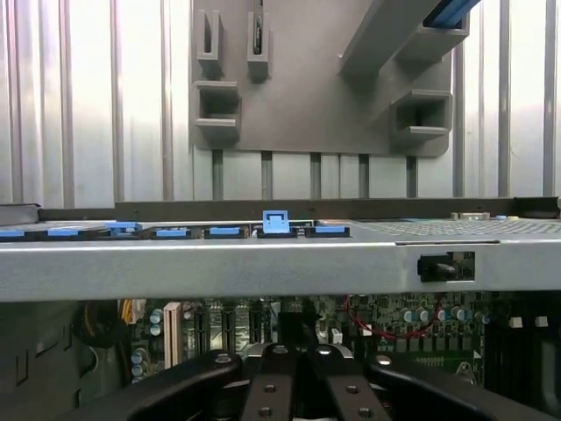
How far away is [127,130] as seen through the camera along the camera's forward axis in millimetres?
277

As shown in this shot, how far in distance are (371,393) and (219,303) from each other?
0.193 m

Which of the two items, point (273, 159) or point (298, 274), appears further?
point (273, 159)

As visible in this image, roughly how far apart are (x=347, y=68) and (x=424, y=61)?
0.221 ft

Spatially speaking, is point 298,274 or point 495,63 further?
point 495,63

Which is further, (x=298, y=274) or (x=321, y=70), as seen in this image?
(x=321, y=70)

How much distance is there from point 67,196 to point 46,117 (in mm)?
65

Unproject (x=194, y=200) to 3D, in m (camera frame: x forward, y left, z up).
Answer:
(0.265, 0.066, 0.011)

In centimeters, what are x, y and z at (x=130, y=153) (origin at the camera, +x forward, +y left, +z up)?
(27.7, 12.1, 4.9)

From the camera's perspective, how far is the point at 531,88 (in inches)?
11.42

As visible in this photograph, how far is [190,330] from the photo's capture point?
0.260 m

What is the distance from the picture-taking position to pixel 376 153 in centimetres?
28.1

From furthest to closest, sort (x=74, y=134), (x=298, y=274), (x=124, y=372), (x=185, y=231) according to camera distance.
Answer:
1. (x=74, y=134)
2. (x=124, y=372)
3. (x=185, y=231)
4. (x=298, y=274)

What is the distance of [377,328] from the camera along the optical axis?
26.2 cm

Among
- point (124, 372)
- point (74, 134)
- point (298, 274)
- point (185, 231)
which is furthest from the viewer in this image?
point (74, 134)

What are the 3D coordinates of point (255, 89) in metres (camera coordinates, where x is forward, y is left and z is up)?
(0.274, 0.019, 0.099)

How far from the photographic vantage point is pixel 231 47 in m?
0.271

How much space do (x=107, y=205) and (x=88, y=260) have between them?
18.5 centimetres

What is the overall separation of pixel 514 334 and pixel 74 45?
0.417 m

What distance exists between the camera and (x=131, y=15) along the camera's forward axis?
27.5cm

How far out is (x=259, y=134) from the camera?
276mm

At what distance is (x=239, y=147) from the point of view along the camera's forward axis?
27.6 cm

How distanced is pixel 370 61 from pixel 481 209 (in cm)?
14.4
